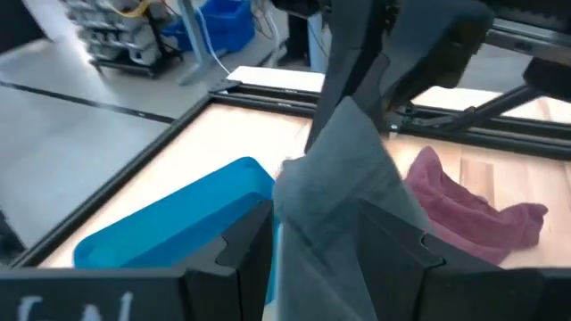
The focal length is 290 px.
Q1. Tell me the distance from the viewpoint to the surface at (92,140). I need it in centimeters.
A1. 224.8cm

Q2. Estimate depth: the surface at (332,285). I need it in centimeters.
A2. 11.1cm

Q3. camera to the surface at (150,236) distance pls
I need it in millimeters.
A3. 395mm

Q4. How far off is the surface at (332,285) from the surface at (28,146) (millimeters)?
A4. 3024mm

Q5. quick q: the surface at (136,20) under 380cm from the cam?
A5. yep

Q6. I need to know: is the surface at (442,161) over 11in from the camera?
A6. yep

